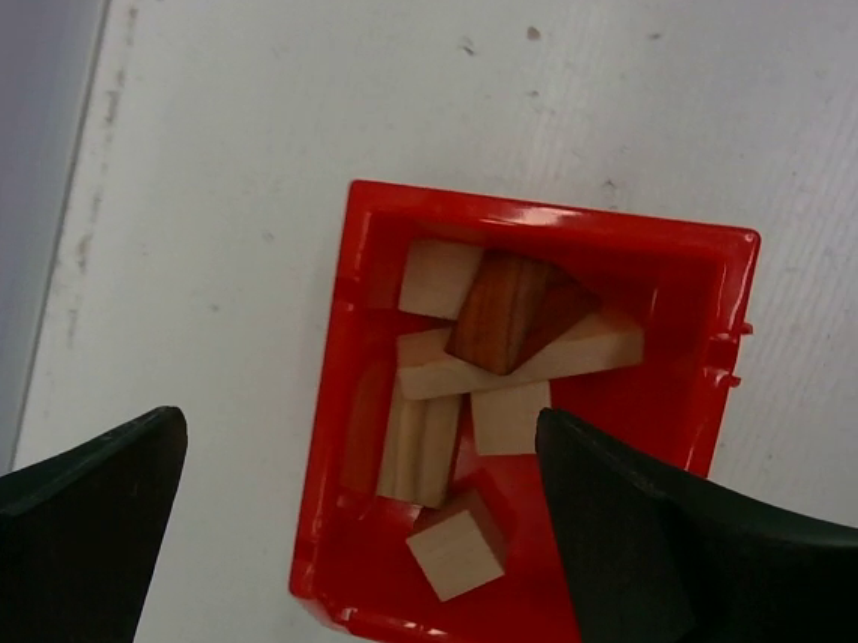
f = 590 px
Based on the image, should the gripper go right or left to steer clear of the red plastic bin at column 679, row 275? Left.
The gripper stays where it is. In which sideways direction in the picture should the small block at column 505, row 412 be moved to line up with it? Left.
Image question: is the small block at column 505, row 412 up or down from the red plastic bin at column 679, row 275? Down.
